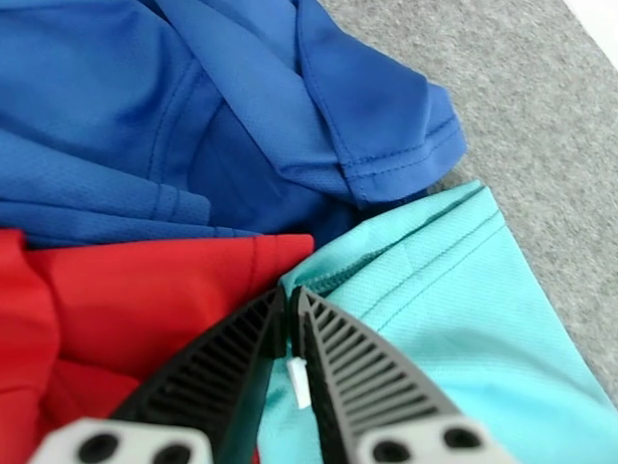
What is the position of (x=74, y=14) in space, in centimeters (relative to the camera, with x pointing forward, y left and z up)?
(14.5, 7.5, 7.0)

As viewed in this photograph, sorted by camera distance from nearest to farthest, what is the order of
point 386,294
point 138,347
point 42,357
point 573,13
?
point 42,357
point 138,347
point 386,294
point 573,13

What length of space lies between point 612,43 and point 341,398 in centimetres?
32.5

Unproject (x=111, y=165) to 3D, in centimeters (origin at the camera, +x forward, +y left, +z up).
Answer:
(13.9, 6.0, 2.0)

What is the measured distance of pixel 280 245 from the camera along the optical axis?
130 millimetres

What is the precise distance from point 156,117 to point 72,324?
76 mm

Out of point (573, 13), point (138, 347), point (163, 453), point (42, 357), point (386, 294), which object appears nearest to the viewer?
point (163, 453)

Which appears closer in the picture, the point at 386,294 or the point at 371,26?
the point at 386,294

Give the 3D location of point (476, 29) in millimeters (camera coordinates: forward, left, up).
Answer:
(261, -97, 117)

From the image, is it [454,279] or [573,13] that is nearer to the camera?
[454,279]

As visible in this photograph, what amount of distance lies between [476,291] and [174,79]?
0.135m

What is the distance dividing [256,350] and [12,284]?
5.7cm

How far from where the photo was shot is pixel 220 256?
12.1 centimetres

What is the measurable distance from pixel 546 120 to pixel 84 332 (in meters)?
0.253

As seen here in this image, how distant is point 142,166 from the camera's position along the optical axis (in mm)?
148

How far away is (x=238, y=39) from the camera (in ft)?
0.565

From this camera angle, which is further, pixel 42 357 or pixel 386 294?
pixel 386 294

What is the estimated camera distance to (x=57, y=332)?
10.7cm

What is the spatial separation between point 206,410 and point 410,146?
12.0cm

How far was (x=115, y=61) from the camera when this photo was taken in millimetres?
148

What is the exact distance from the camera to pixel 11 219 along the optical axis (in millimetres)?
110

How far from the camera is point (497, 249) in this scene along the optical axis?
179mm

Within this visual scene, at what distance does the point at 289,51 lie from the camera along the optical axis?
0.194 metres
